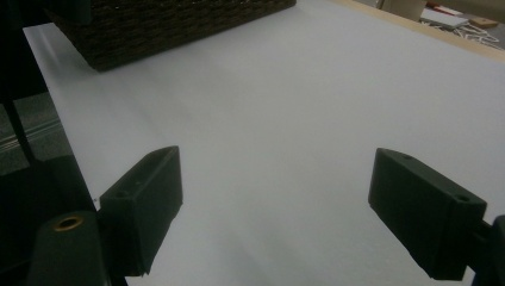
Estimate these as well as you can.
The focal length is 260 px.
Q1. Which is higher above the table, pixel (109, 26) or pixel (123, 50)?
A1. Pixel (109, 26)

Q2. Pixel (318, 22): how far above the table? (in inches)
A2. 0.0in

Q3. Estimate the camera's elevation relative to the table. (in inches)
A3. 7.3in

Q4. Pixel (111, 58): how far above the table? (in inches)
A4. 0.6in

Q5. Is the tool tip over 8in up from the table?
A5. No

